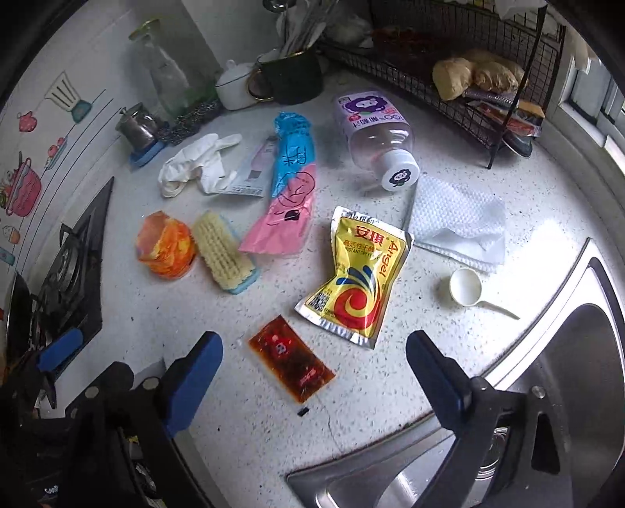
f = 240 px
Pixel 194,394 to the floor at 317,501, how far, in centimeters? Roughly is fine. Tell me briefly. I don't see any floor in this image.
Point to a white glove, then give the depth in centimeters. 195,164, 25 centimetres
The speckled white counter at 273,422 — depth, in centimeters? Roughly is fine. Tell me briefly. Depth: 16 centimetres.
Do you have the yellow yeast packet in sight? Yes.
